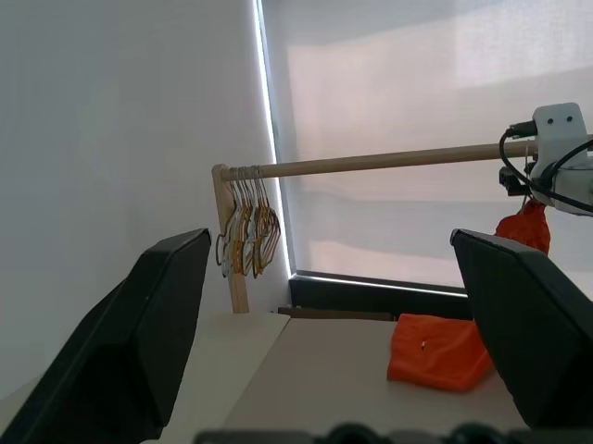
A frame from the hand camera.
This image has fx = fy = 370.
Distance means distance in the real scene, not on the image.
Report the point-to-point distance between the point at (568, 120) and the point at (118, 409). 44 centimetres.
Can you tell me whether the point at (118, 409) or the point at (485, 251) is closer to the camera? The point at (118, 409).
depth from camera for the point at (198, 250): 10 centimetres.
